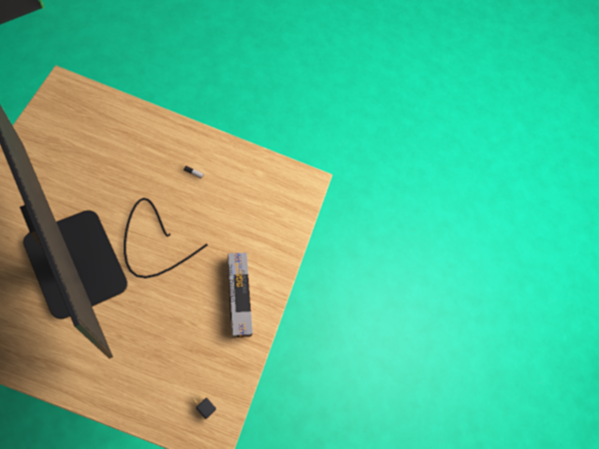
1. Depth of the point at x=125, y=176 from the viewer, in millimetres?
1220 mm.
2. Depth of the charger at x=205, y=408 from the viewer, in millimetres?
1037 mm.
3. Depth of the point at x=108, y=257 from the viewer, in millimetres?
1126 mm.
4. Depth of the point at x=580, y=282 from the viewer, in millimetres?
2301 mm.
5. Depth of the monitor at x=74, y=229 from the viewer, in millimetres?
1136 mm.
